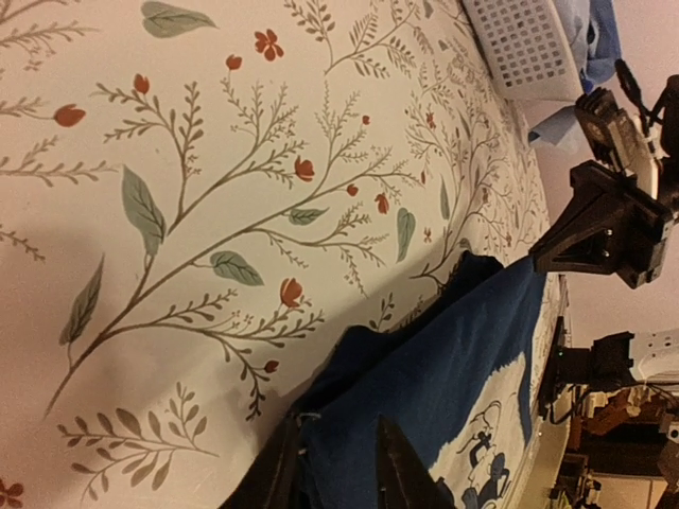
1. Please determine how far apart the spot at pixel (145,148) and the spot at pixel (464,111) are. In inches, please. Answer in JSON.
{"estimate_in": 11.0}
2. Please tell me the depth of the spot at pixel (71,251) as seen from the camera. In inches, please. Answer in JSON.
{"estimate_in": 3.4}
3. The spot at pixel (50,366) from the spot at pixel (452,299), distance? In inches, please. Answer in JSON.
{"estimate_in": 9.0}
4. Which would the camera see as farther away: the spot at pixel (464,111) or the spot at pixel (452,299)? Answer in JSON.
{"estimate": "spot at pixel (464,111)"}
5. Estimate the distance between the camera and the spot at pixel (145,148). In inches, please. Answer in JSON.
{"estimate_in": 4.1}
